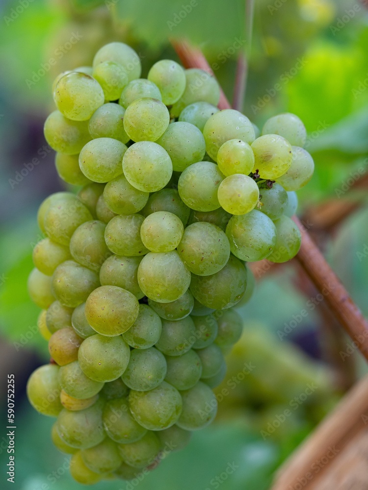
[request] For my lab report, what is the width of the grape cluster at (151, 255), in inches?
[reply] 2.9 inches wide.
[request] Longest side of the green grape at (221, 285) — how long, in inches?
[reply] around 0.6 inches
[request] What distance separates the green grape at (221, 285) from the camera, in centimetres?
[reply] That's 20.1 centimetres.
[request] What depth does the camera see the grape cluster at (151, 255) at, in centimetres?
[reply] It's 19.7 centimetres away.
